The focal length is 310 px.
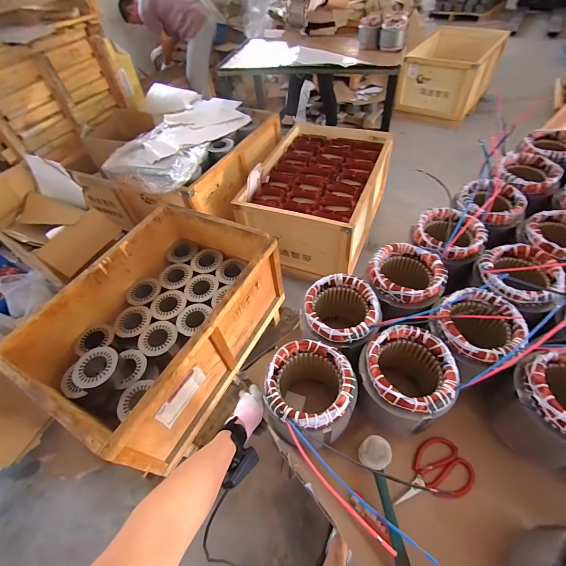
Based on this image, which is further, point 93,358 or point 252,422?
point 93,358

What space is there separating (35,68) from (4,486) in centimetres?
208.6

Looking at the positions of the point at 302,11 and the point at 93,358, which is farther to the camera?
the point at 302,11

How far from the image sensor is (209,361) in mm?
1081

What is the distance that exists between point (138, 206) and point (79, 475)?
126.4 cm

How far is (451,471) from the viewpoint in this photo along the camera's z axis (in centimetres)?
52.0

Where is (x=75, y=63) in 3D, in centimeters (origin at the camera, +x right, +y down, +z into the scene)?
(-129.3, -137.1, 190.9)

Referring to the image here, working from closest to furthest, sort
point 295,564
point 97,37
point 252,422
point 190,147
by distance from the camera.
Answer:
1. point 252,422
2. point 295,564
3. point 190,147
4. point 97,37

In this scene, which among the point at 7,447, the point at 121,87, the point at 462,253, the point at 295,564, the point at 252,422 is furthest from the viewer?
the point at 121,87

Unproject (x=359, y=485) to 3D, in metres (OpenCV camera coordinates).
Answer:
(0.128, 0.337, 0.510)

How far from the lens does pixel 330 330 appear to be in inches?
21.34

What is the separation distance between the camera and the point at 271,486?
1.158 metres

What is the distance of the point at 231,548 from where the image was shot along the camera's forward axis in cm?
106.4

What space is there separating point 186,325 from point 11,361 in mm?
535

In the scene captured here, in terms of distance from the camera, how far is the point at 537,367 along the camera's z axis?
1.552 feet

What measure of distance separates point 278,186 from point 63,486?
1.587 m

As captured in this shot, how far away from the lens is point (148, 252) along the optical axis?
4.407 feet

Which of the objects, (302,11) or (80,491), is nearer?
(80,491)

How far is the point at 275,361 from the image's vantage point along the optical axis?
512 millimetres

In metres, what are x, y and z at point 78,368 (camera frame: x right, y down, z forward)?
(-0.687, 0.288, 1.030)

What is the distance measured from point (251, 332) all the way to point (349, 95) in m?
2.164

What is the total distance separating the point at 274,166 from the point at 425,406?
1526 millimetres

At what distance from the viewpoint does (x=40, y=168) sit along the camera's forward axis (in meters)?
1.428
